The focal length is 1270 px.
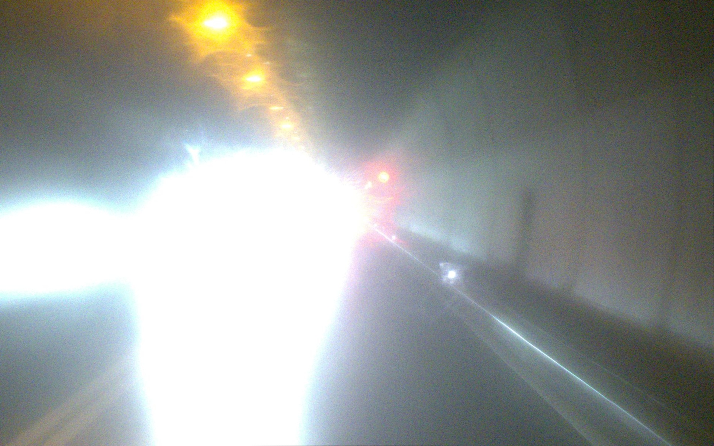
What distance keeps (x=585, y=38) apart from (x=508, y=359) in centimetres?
592

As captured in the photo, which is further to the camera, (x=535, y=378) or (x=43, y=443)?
(x=535, y=378)

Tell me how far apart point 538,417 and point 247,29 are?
16.4m

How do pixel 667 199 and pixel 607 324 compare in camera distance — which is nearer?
pixel 667 199

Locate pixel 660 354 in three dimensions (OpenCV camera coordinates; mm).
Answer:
(2768, 1221, 11524)

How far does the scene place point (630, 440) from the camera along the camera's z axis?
26.2 feet

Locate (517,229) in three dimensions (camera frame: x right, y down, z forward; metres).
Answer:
(3.08, 0.21, 24.06)

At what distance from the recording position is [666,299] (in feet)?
41.4

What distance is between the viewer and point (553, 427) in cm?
943

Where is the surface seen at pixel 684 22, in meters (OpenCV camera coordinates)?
(3.14, -1.86, 12.15)

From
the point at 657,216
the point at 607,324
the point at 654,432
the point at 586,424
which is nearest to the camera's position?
the point at 654,432

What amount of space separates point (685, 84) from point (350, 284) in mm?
20767

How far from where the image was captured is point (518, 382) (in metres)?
11.2

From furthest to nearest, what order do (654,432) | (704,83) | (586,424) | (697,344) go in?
(704,83) > (697,344) > (586,424) > (654,432)

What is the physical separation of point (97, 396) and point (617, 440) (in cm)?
413

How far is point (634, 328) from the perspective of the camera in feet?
45.5

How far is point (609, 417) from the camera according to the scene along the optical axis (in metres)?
9.26

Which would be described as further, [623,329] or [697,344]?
[623,329]

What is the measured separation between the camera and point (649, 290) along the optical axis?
13.5m

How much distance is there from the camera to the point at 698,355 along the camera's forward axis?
1109cm

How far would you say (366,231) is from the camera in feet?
108

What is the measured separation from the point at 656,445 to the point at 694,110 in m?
5.25

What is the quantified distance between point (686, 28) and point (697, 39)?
0.46 metres
